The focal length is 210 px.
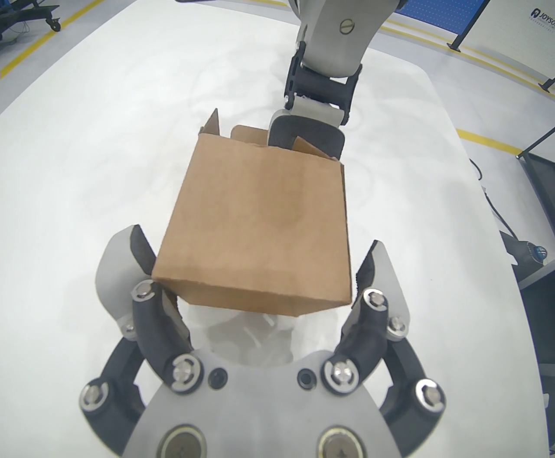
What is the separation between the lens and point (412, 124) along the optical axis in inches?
11.86

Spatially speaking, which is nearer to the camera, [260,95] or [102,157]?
[102,157]

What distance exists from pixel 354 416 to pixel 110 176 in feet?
0.761

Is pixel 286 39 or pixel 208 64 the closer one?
pixel 208 64

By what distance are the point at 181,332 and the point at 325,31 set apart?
0.175 meters

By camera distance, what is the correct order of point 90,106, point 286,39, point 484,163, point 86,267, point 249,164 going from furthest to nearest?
1. point 484,163
2. point 286,39
3. point 90,106
4. point 86,267
5. point 249,164

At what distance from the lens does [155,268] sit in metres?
0.079

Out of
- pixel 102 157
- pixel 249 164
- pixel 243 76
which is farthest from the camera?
pixel 243 76

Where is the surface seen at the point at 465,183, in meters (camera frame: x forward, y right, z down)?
(0.262, 0.268, -0.065)

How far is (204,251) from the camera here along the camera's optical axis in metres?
0.082

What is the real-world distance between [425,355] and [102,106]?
1.295ft

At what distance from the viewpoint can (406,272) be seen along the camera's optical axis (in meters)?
0.188

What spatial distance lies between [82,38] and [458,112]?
286.9cm

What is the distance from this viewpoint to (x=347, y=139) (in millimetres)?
259

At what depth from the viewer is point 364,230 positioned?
0.200 meters

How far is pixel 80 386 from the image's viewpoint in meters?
0.116

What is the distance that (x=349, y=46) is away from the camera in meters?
0.123

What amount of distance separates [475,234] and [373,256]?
0.224 metres

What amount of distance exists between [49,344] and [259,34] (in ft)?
1.606

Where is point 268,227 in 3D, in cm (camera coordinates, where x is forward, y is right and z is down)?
(9.1, 0.1, -0.2)

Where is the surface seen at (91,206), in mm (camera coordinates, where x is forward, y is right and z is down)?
(168, -145, -22)

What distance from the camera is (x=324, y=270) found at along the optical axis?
3.28 inches

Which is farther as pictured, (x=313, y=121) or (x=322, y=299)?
(x=313, y=121)
